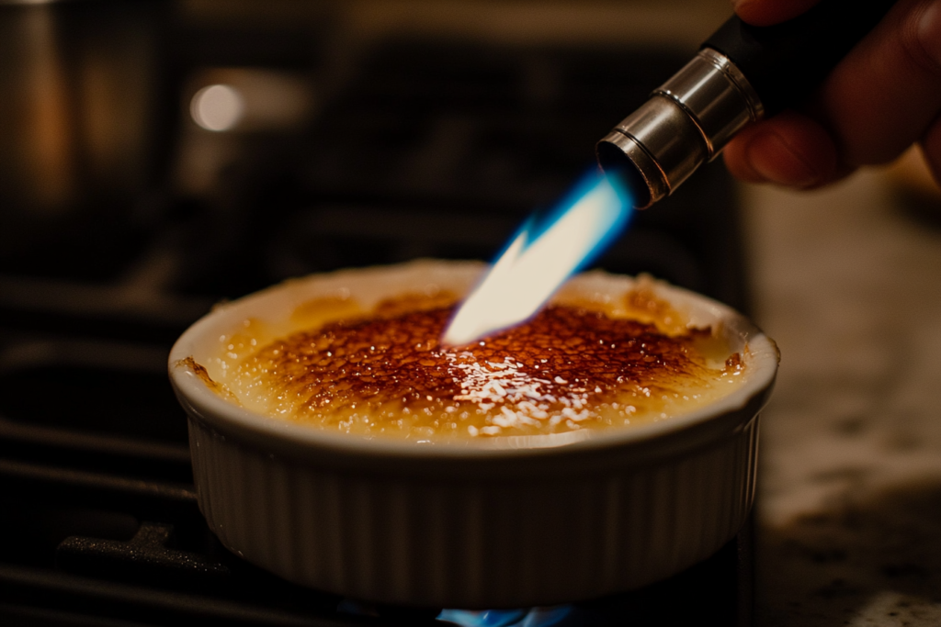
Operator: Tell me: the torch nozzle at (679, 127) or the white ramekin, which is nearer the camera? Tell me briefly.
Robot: The white ramekin is nearer the lens.
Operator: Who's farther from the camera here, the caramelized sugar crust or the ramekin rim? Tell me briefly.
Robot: The caramelized sugar crust sits farther back.
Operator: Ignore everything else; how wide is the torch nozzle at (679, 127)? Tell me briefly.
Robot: I'd say 1.7 cm.
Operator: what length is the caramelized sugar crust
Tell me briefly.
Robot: 9.7 cm, roughly.
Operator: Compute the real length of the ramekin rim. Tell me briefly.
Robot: 10.0 cm end to end.
